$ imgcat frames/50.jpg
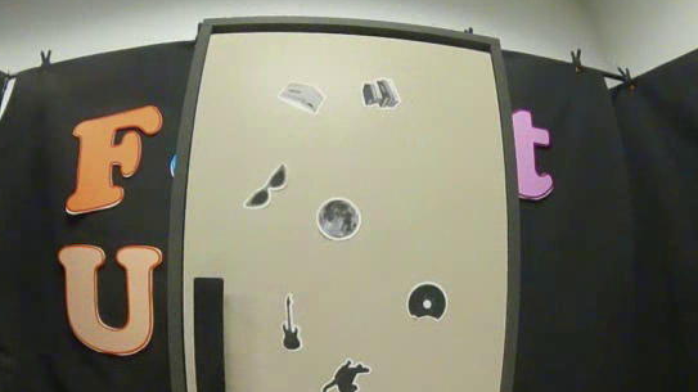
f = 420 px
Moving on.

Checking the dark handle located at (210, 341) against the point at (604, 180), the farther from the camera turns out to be the point at (604, 180).
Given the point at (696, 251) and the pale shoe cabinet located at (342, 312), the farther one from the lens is the point at (696, 251).
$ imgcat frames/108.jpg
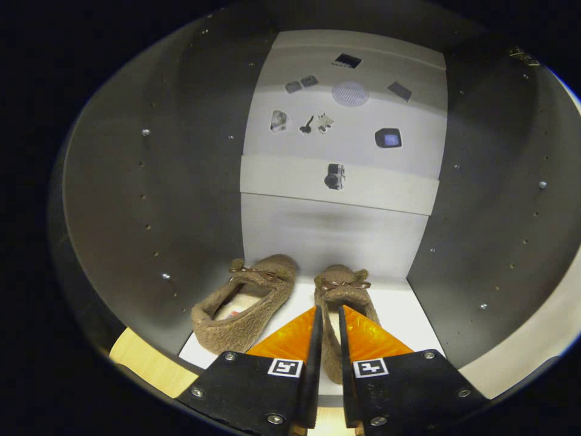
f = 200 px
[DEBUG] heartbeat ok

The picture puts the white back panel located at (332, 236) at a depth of 33.8 cm.
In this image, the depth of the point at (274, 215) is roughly 34.7 cm.
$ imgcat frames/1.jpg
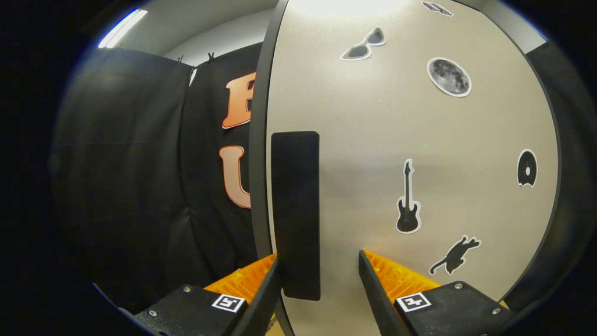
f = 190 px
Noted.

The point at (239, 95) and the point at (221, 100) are 10.1 cm apart.
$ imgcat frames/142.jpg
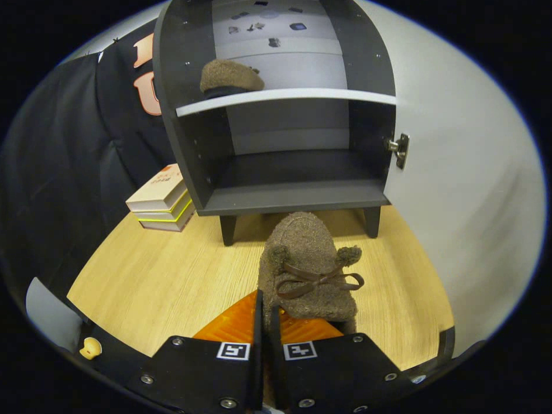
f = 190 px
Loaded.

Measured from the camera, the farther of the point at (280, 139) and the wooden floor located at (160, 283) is the point at (280, 139).
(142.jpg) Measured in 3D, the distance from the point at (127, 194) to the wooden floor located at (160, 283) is 76.0 cm.
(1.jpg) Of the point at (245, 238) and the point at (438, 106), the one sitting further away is the point at (245, 238).
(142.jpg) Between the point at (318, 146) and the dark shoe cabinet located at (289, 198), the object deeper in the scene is the point at (318, 146).
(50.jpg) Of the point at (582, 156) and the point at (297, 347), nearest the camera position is the point at (297, 347).
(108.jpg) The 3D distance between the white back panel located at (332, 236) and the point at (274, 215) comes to 11.0 cm.
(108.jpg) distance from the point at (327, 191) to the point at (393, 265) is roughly 20.8 cm
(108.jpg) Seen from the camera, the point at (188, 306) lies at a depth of 20.9 cm.
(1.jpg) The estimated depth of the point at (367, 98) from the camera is 16.3 cm.
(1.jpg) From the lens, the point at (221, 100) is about 79.3 cm away.
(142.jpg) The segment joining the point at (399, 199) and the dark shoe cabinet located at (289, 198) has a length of 18.2 cm.
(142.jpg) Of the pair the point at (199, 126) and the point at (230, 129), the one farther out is the point at (230, 129).
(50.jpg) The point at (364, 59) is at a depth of 46.1 cm.
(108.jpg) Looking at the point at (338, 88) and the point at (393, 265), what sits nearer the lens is the point at (338, 88).
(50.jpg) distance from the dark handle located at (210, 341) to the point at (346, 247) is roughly 17.0 cm
